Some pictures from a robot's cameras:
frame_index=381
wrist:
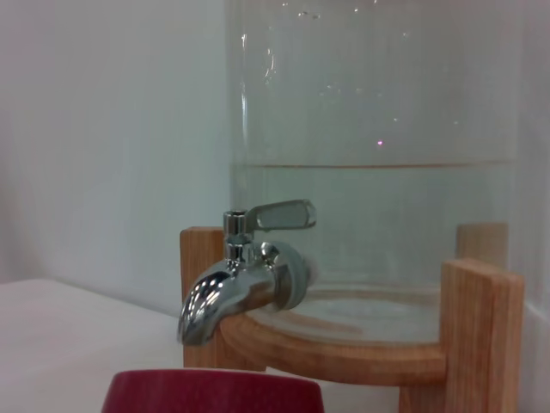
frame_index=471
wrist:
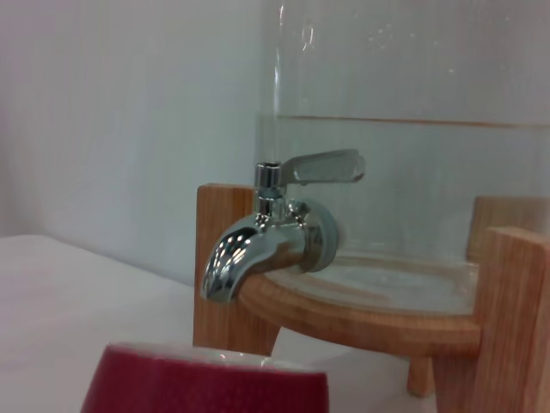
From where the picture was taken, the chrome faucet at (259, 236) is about twenty-one centimetres away.
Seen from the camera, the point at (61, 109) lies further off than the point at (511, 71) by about forty-seven centimetres.
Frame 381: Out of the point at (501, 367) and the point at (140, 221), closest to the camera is the point at (501, 367).
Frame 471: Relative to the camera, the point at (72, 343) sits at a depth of forty-one centimetres.
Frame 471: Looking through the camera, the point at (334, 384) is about thirty-seven centimetres away.
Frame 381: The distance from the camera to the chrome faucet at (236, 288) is twenty-two centimetres.
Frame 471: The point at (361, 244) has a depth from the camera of twenty-two centimetres.
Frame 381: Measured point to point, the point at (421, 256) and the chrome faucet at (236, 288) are eight centimetres apart.
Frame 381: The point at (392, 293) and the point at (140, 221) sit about forty-four centimetres from each other.
